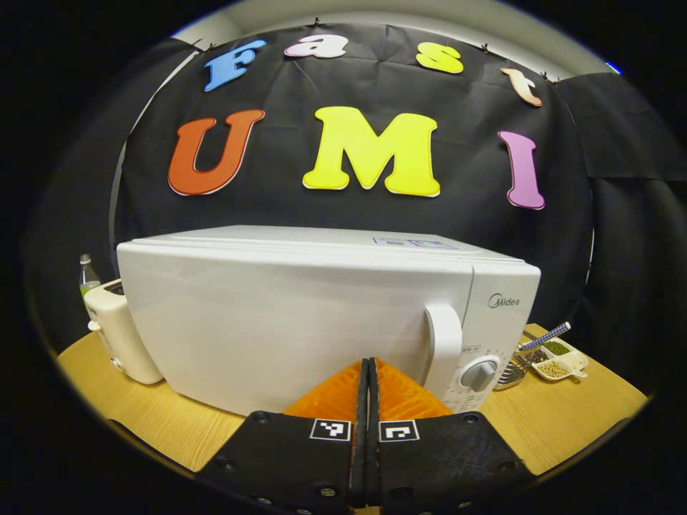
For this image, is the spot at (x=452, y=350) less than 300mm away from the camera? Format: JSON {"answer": true}
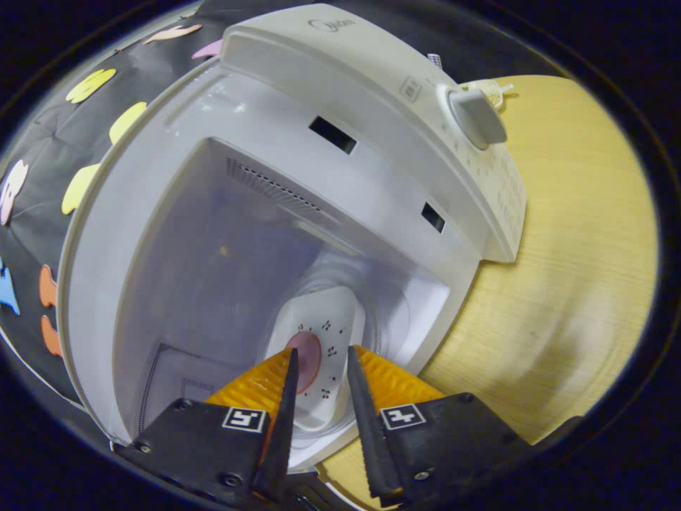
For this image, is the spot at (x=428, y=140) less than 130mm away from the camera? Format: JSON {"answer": true}
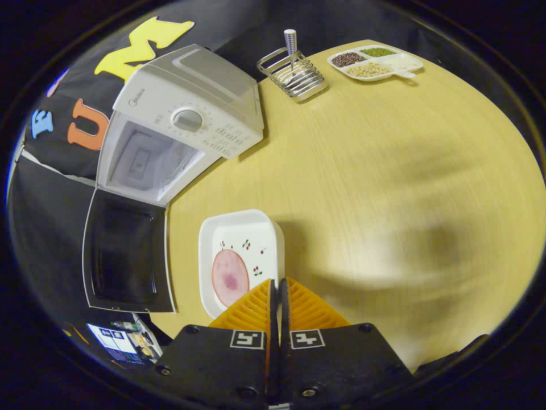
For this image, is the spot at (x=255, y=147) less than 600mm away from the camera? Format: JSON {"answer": true}
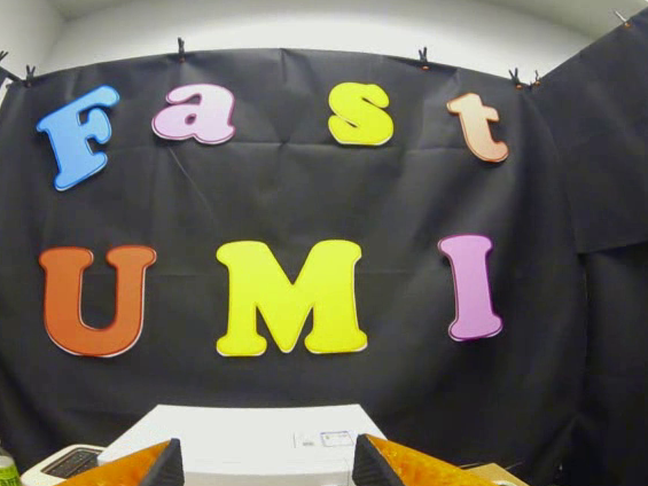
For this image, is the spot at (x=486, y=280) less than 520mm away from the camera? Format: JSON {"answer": false}
